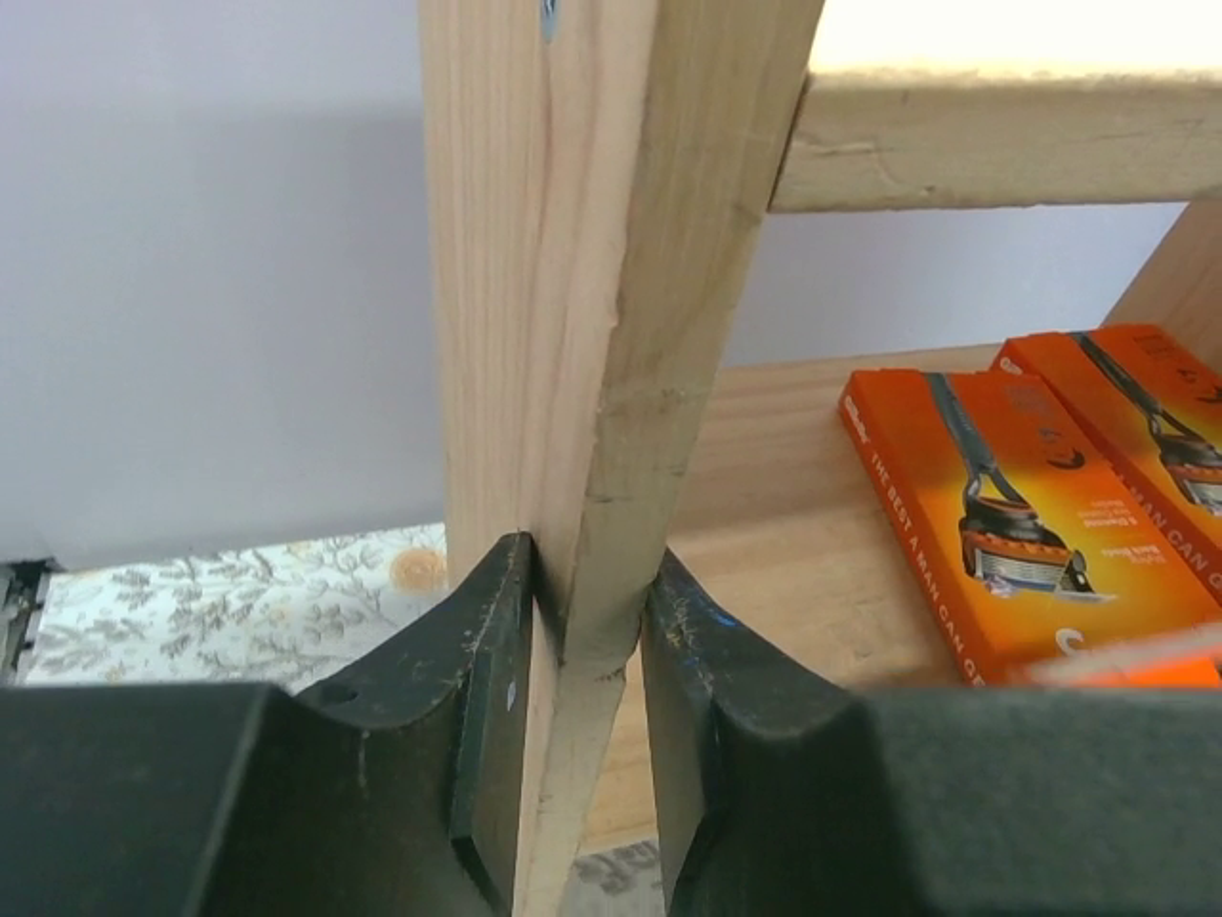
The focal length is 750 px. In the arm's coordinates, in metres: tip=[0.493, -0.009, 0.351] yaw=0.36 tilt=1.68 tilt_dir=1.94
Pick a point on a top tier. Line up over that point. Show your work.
Top tier: at (940, 104)
Where the gripper would land: (554, 762)
Offset right in the image ≈ 0.023 m
Offset up in the image ≈ -0.021 m (measured parallel to the ground, though from here the point appears above the landing spot)
Image right, in the arm's axes = (cos(yaw), sin(yaw)) = (cos(0.36), sin(0.36)) = (0.936, 0.352)
Image up, in the arm's axes = (-sin(yaw), cos(yaw)) = (-0.352, 0.936)
Move = offset right · image right + offset up · image up = 0.023 · (0.936, 0.352) + (-0.021) · (-0.352, 0.936) = (0.029, -0.012) m
Target = tip + move = (0.493, -0.009) + (0.029, -0.012) = (0.522, -0.021) m
Distance to move = √(0.029² + (-0.012)²) = 0.031 m
Lined up already (within 0.02 m)? 0.031 ≥ 0.02, so no
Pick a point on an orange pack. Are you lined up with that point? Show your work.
Orange pack: at (1054, 583)
Where the gripper would land: (554, 762)
Offset right in the image ≈ 0.183 m
Offset up in the image ≈ 0.074 m
Image right, in the arm's axes = (cos(yaw), sin(yaw)) = (cos(0.36), sin(0.36)) = (0.936, 0.352)
Image up, in the arm's axes = (-sin(yaw), cos(yaw)) = (-0.352, 0.936)
Move = offset right · image right + offset up · image up = 0.183 · (0.936, 0.352) + 0.074 · (-0.352, 0.936) = (0.145, 0.134) m
Target = tip + move = (0.493, -0.009) + (0.145, 0.134) = (0.638, 0.125) m
Distance to move = √(0.145² + 0.134²) = 0.197 m
Lined up (within 0.02 m)? 0.197 ≥ 0.02, so no
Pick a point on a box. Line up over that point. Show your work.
Box: at (1135, 390)
Where the gripper would land: (554, 762)
Offset right in the image ≈ 0.279 m
Offset up in the image ≈ 0.195 m
Image right, in the arm's axes = (cos(yaw), sin(yaw)) = (cos(0.36), sin(0.36)) = (0.936, 0.352)
Image up, in the arm's axes = (-sin(yaw), cos(yaw)) = (-0.352, 0.936)
Move = offset right · image right + offset up · image up = 0.279 · (0.936, 0.352) + 0.195 · (-0.352, 0.936) = (0.193, 0.281) m
Target = tip + move = (0.493, -0.009) + (0.193, 0.281) = (0.686, 0.272) m
Distance to move = √(0.193² + 0.281²) = 0.341 m
Lined up already (within 0.02 m)? 0.341 ≥ 0.02, so no
